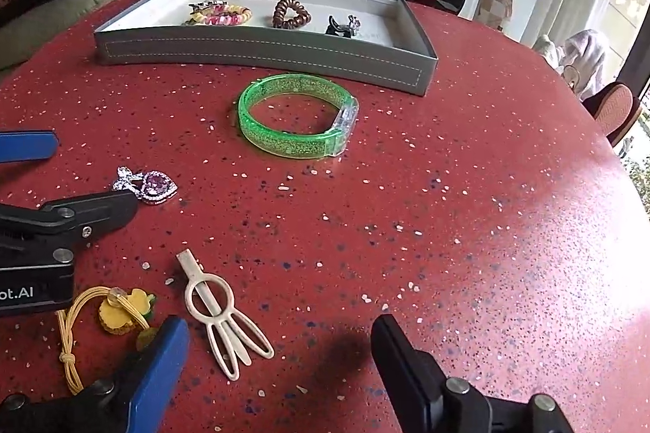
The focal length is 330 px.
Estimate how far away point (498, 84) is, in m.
0.268
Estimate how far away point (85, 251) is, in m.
0.141
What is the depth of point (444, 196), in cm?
17.0
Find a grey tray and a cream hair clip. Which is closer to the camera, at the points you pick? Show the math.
Grey tray: at (266, 52), depth ≈ 22.2 cm
Cream hair clip: at (224, 316), depth ≈ 12.3 cm
Depths: 12.3 < 22.2
Answer: cream hair clip
